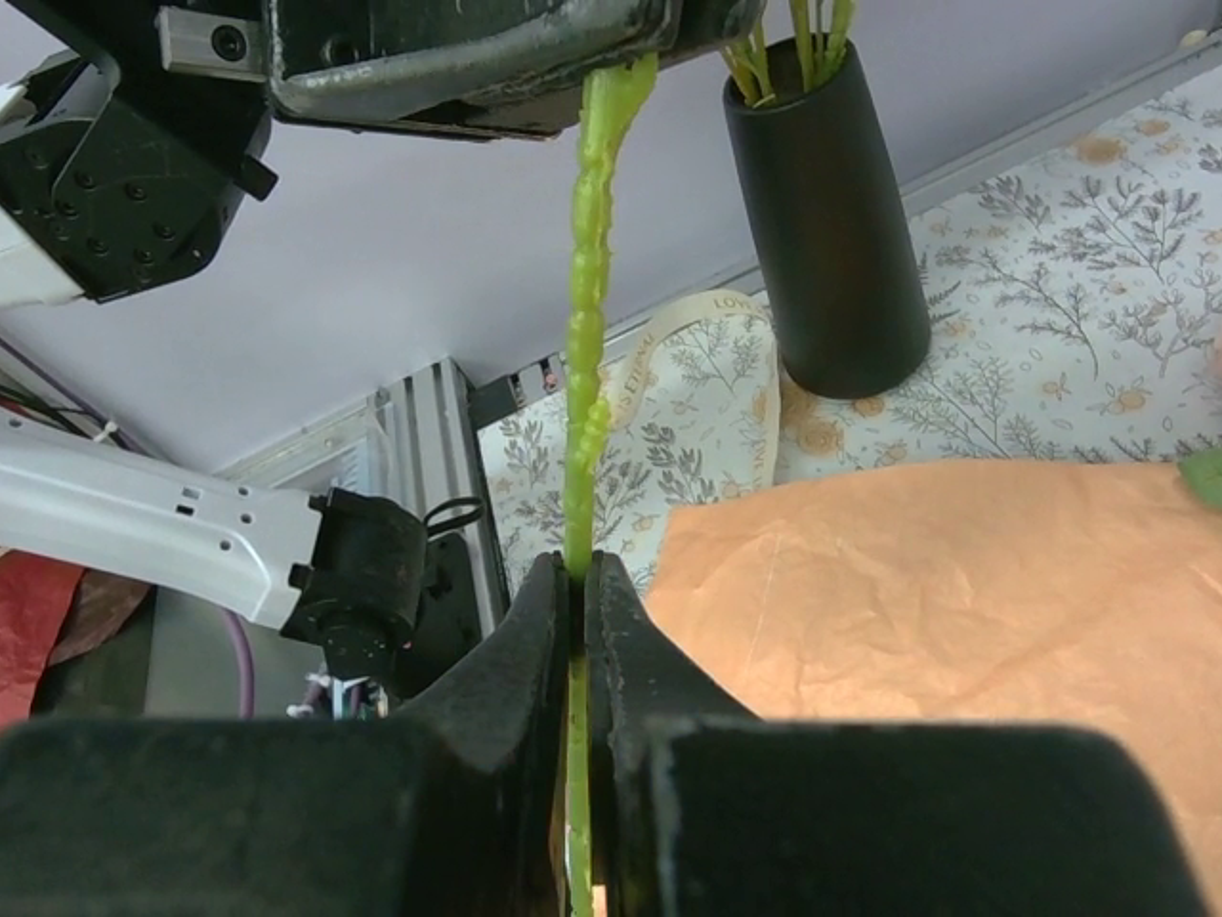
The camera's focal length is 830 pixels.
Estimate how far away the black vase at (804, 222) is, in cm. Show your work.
Physical size ≈ 8.3 cm
Endpoints: (753, 235), (900, 201)
Size in pixels = √((900 − 753)² + (235 − 201)²) = 151 px
Depth = focal length × physical size ÷ size in pixels = 830 × 8.3 ÷ 151 = 45.6 cm
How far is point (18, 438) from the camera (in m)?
0.386
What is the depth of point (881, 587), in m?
0.448
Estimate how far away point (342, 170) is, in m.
0.620
